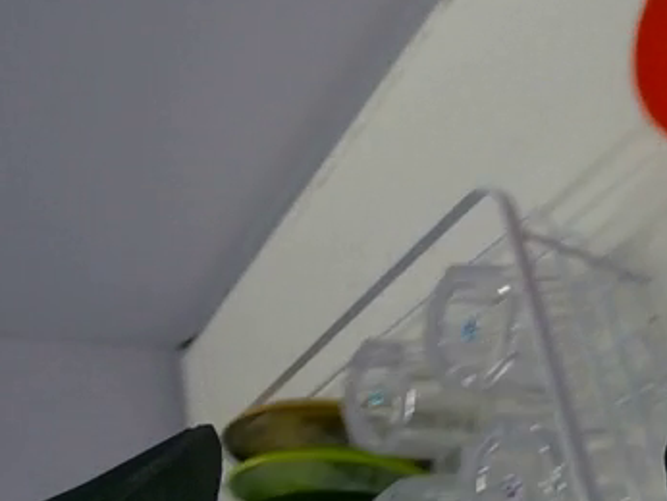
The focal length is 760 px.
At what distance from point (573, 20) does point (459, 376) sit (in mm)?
257

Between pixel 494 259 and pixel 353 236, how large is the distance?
0.649ft

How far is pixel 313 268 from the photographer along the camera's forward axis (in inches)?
29.94

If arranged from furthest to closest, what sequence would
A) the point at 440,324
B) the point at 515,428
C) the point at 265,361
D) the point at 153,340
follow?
the point at 153,340 > the point at 265,361 > the point at 440,324 > the point at 515,428

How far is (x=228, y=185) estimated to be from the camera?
835 mm

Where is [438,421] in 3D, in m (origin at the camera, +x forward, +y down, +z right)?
(0.399, 0.092, 0.056)

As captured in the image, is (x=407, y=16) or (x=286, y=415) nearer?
(x=286, y=415)

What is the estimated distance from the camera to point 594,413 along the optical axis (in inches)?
16.39

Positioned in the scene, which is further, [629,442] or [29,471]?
[29,471]

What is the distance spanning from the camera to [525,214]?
49.6 centimetres

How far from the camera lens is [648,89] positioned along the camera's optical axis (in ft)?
1.155

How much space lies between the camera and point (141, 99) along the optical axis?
0.716 metres

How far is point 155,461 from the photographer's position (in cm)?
12.3

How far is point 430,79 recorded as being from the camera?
2.035 ft

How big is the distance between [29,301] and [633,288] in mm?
760

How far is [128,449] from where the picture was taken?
1.004m

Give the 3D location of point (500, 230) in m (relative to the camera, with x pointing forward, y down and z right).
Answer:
(0.518, -0.014, 0.115)

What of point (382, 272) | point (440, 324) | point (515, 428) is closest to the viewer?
point (515, 428)

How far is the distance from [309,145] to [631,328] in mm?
458

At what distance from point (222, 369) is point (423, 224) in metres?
0.432

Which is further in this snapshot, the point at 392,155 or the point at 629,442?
the point at 392,155

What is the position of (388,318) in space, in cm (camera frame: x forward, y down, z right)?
(62.8, 5.7, 4.6)

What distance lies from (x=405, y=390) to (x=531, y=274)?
11.2cm
